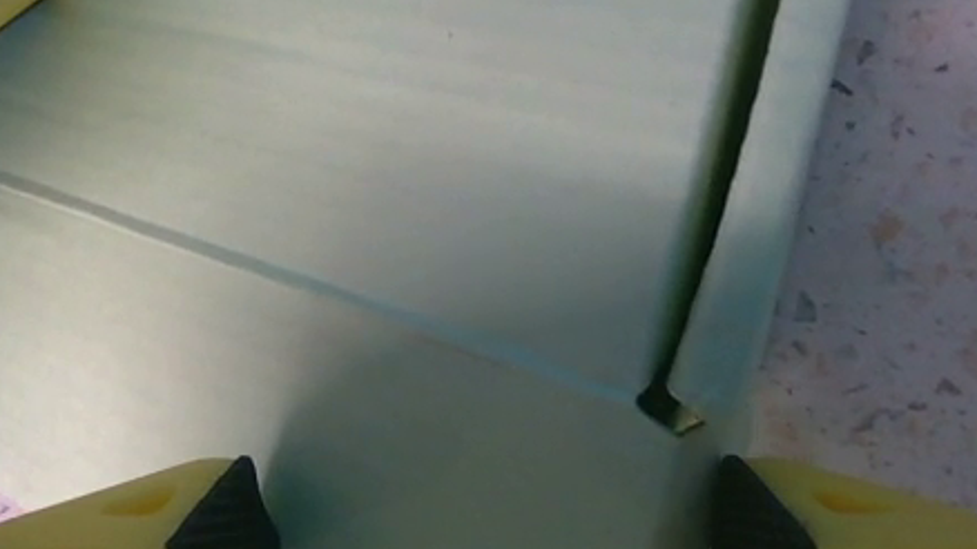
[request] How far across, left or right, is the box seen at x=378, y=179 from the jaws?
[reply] Left: 1.2 cm
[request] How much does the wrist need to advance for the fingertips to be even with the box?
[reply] Roughly 1.9 cm
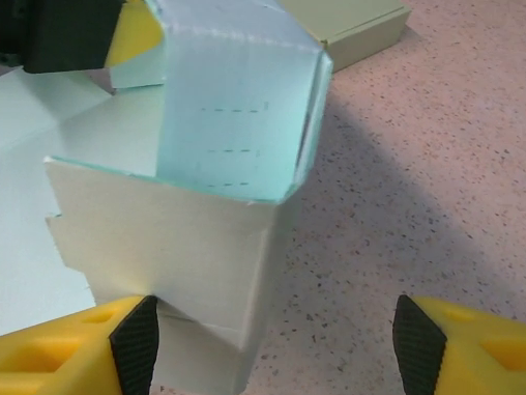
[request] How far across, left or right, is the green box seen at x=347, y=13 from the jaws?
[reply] Right: 6.5 cm
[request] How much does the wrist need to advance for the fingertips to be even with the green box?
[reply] Roughly 30.8 cm
